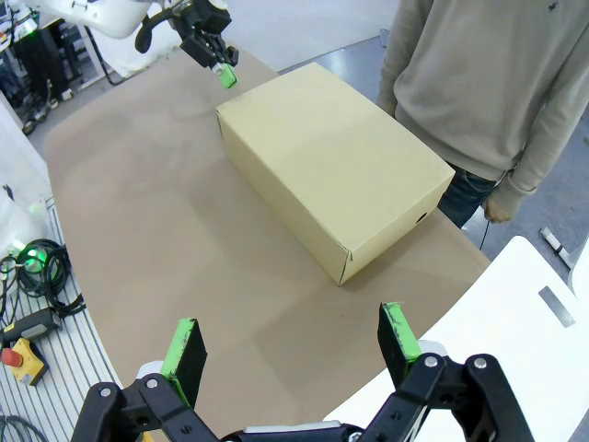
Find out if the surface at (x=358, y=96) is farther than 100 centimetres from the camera No.
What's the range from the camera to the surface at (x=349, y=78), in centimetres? 215
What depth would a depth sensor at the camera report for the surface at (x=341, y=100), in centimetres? 53
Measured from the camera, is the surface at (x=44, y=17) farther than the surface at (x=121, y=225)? Yes.
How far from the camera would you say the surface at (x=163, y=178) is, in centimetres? 61
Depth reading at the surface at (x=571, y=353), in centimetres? 33
